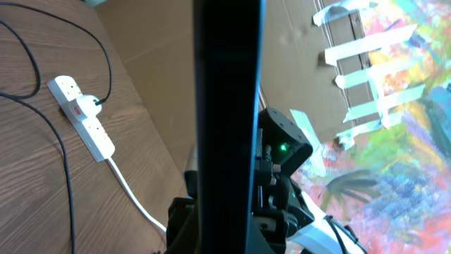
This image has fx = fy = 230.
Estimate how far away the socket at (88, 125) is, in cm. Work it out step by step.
Real size: about 20.7 cm
Endpoints: (57, 77), (109, 157)
Size in pixels = sqrt((109 - 57)^2 + (157 - 77)^2) = 95 px
Distance = focal length * real size / size in pixels = 230 * 20.7 / 95 = 50.1 cm
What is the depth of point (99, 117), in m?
0.606
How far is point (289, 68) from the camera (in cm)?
87.0
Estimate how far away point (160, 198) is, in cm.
74.1
